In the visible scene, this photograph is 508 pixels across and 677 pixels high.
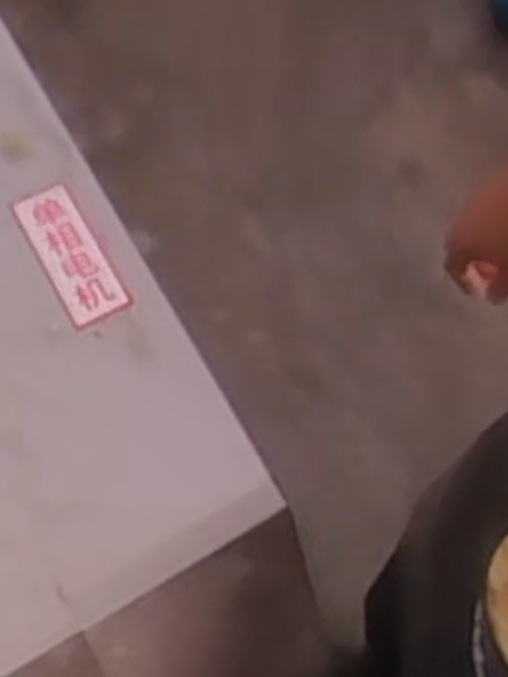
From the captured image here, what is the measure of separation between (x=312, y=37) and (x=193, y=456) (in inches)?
66.41

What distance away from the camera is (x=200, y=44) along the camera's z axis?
1.981 metres

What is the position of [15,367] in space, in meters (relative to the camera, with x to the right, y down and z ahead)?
(-0.097, 0.011, 0.428)

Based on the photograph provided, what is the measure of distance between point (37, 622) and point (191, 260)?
4.290 ft

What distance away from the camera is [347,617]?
156.1 centimetres

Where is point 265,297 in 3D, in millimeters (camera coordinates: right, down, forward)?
(18, -68, 1702)

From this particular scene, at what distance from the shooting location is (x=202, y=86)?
1.981 meters

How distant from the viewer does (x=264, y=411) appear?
62.95 inches

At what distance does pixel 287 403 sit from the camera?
1.614m

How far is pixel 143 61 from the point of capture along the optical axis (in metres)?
1.971

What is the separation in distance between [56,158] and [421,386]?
126.5cm

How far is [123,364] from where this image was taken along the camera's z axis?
0.430 meters

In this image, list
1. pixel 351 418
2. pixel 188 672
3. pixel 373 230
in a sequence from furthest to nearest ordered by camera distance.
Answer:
1. pixel 373 230
2. pixel 351 418
3. pixel 188 672

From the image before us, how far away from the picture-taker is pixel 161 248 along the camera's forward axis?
5.465ft

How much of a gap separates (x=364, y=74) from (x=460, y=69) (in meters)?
0.201

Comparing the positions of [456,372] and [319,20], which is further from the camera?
[319,20]

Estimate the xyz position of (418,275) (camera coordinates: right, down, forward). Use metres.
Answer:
(0.271, -0.108, 1.772)

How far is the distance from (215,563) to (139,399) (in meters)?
0.068

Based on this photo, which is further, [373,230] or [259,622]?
[373,230]

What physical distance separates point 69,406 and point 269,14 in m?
1.686

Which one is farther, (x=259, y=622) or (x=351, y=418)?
(x=351, y=418)

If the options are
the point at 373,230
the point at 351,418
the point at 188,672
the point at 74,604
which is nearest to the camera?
the point at 74,604

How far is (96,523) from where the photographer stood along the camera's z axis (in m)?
0.410
